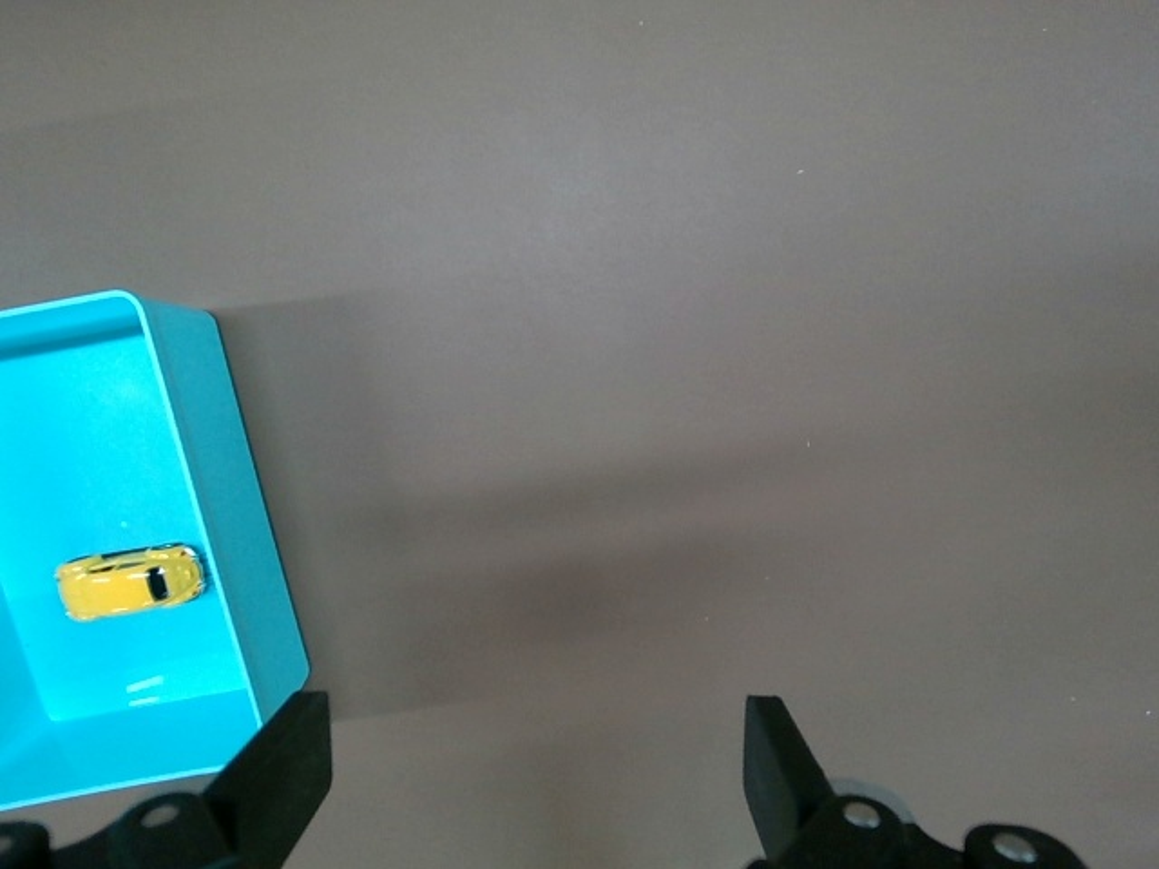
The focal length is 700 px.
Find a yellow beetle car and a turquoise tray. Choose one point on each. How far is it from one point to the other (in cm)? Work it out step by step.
Yellow beetle car: at (127, 582), depth ≈ 50.9 cm
Turquoise tray: at (230, 527), depth ≈ 47.5 cm
Gap in the image plane ≈ 10.3 cm
Depth gap = 50.9 - 47.5 = 3.4 cm
Total distance = √(gap in the image plane² + depth gap²) = √(10.3² + 3.4²) = 10.8 cm
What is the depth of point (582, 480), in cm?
54.1
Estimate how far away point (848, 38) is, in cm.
48.4
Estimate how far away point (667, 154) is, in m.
0.497
